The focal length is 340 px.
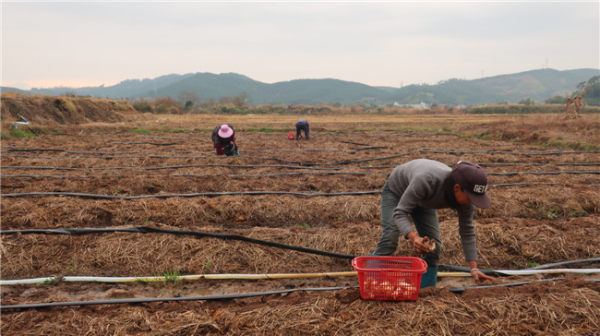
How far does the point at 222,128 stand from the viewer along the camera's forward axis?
30.7 feet

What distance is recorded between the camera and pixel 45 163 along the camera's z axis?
367 inches

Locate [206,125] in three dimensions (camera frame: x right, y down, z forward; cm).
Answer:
(-736, -337, 2667)

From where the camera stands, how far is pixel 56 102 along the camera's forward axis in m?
24.7

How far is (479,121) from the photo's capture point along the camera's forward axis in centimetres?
3183

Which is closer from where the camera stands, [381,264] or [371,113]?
[381,264]

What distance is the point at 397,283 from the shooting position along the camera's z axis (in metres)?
2.68

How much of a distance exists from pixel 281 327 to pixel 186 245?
2248mm

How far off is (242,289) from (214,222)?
2.10m

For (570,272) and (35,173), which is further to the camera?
(35,173)

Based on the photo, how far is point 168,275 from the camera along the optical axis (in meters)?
3.83

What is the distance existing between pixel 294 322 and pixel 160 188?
536 cm

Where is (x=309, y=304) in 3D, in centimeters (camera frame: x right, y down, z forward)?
(8, 113, 283)

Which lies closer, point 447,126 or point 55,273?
point 55,273

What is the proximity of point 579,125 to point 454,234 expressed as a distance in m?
16.8

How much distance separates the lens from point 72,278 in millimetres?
3699

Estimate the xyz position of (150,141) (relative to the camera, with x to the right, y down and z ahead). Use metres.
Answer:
(-6.45, -1.14, 14.69)

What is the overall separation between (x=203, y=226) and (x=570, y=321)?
4.44 metres

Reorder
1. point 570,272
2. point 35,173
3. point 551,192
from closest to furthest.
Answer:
1. point 570,272
2. point 551,192
3. point 35,173

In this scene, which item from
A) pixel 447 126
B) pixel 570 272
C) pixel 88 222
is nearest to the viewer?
pixel 570 272

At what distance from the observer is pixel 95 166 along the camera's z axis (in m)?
9.28

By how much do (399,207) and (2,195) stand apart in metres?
6.48

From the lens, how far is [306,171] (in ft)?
28.5
